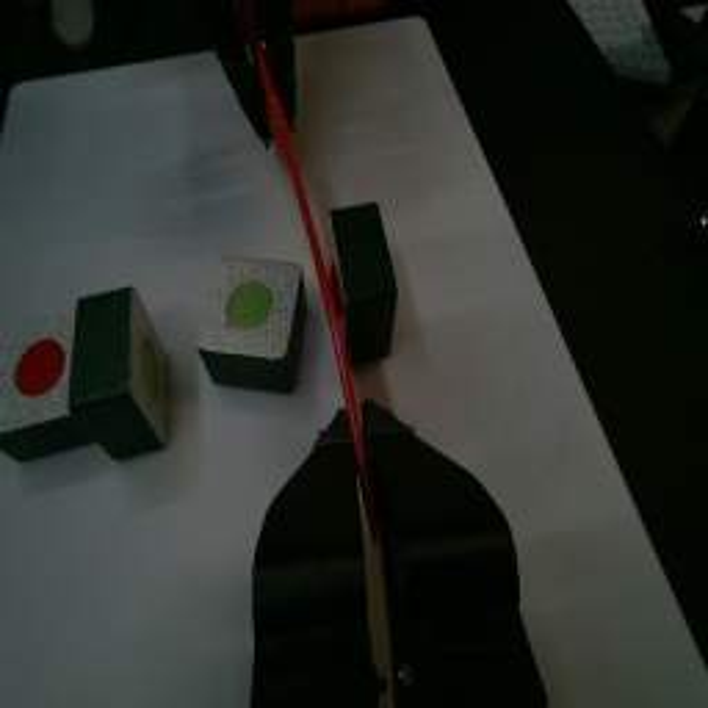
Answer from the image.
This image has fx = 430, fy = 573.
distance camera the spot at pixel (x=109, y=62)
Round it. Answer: About 29 cm
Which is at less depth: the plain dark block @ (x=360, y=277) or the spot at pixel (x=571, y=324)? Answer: The plain dark block @ (x=360, y=277)
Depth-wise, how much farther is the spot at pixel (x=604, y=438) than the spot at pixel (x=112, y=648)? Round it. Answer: About 3 cm
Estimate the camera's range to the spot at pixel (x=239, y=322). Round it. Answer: About 17 cm
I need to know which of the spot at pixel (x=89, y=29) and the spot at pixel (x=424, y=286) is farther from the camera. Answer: The spot at pixel (x=89, y=29)
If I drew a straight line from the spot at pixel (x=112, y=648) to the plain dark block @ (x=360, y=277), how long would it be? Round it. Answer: About 13 cm
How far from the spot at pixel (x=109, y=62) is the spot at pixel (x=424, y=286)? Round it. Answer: About 25 cm
